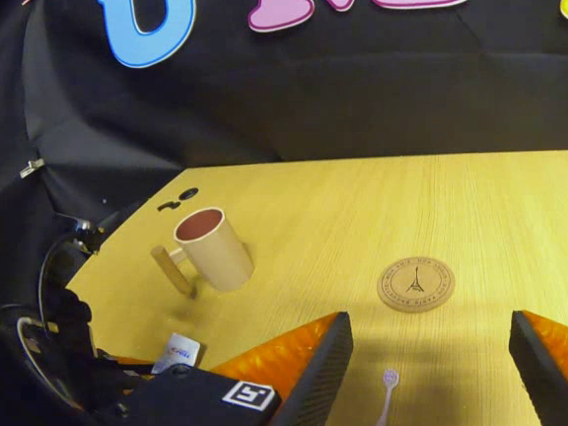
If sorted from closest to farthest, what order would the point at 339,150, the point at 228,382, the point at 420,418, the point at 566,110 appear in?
the point at 228,382, the point at 420,418, the point at 566,110, the point at 339,150

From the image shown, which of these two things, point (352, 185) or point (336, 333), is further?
point (352, 185)

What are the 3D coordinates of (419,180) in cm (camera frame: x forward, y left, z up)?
(50.1, -22.9, 6.1)

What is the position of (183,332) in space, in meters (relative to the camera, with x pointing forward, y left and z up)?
(0.383, 0.149, -0.175)

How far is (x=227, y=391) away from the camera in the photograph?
3.46 inches

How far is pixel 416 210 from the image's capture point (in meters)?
0.44

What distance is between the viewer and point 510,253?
30.5 cm

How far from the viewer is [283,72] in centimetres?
52.6

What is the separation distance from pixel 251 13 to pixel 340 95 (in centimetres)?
24.1

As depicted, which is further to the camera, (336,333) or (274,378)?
(336,333)

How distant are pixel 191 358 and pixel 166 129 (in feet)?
1.97

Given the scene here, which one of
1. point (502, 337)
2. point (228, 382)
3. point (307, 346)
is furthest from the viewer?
point (502, 337)

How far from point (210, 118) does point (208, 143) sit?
7.6cm

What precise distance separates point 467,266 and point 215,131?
596mm

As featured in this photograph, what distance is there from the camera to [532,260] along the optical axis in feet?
0.92

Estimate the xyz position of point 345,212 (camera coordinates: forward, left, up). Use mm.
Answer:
(495, -97, 1)

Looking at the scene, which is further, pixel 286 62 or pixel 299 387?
pixel 286 62

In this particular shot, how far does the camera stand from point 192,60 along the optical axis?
566 millimetres

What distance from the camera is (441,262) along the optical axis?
341mm

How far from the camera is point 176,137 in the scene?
2.454 feet

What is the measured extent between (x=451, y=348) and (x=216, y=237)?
11.60 inches

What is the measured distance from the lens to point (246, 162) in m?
0.74

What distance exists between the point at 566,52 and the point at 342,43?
1.240ft
